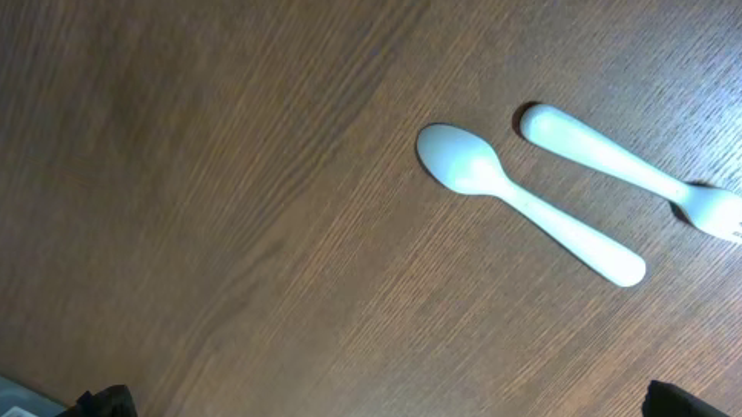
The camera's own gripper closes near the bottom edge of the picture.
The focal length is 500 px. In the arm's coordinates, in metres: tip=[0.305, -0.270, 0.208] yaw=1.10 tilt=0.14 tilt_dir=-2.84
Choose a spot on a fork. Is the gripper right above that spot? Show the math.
Fork: at (721, 212)
Where the gripper would land: (414, 174)
Gap right in the picture: about 0.173 m
Gap up in the picture: about -0.014 m
Picture right, in the arm's axes = (cos(yaw), sin(yaw)) = (cos(1.10), sin(1.10)) = (0.454, 0.891)
Picture up, in the arm's axes = (-sin(yaw), cos(yaw)) = (-0.891, 0.454)
Move = gap right * picture right + gap up * picture up = 0.173 * (0.454, 0.891) + (-0.014) * (-0.891, 0.454) = (0.091, 0.148) m
Goal = tip + move = (0.305, -0.270) + (0.091, 0.148) = (0.396, -0.122) m
Length of the move = sqrt(0.091^2 + 0.148^2) = 0.174 m
Lined up (within 0.02 m)? 0.174 >= 0.02, so no
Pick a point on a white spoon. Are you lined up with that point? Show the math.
White spoon: at (459, 157)
Where the gripper would land: (414, 174)
Gap right in the picture: about 0.025 m
Gap up in the picture: about 0.013 m
Picture right, in the arm's axes = (cos(yaw), sin(yaw)) = (cos(1.10), sin(1.10)) = (0.454, 0.891)
Picture up, in the arm's axes = (-sin(yaw), cos(yaw)) = (-0.891, 0.454)
Move = gap right * picture right + gap up * picture up = 0.025 * (0.454, 0.891) + 0.013 * (-0.891, 0.454) = (0.000, 0.028) m
Goal = tip + move = (0.305, -0.270) + (0.000, 0.028) = (0.305, -0.242) m
Length of the move = sqrt(0.000^2 + 0.028^2) = 0.028 m
Lined up (within 0.02 m)? 0.028 >= 0.02, so no
